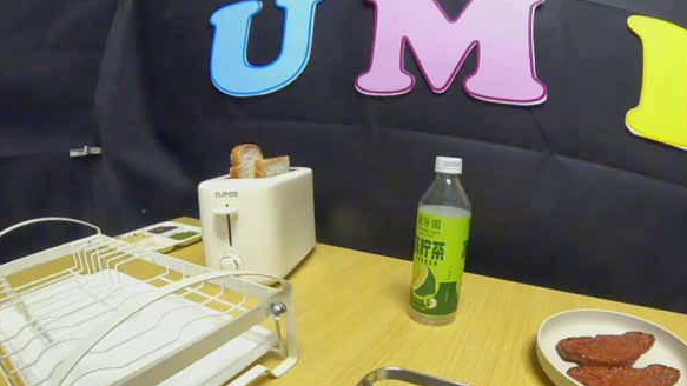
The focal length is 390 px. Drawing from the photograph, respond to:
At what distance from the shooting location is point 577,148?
561 mm

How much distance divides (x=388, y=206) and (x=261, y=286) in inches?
16.48

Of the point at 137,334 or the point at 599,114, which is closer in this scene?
the point at 137,334

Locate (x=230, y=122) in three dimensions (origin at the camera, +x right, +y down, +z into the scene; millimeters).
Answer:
(-255, -191, 844)

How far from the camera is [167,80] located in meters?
0.926

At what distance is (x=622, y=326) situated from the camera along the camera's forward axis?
34.1 cm

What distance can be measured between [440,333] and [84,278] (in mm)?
541

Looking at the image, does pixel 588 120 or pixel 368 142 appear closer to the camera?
pixel 588 120

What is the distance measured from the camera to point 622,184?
53.3cm

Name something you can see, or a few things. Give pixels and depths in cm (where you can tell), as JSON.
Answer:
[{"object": "green-labelled bottle", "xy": [440, 244], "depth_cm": 39.2}, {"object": "toaster", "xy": [256, 218], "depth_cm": 48.2}, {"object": "white wire dish rack", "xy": [124, 338]}]

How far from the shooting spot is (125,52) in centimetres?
98.0

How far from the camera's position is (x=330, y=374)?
307 mm

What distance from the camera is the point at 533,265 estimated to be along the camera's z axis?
604 mm

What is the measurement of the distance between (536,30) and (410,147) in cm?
34.8

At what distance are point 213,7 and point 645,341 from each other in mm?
1135

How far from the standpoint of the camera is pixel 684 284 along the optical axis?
487 millimetres

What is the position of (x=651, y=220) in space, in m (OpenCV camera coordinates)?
(0.526, 0.022, 0.514)

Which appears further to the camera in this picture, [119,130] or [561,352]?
[119,130]
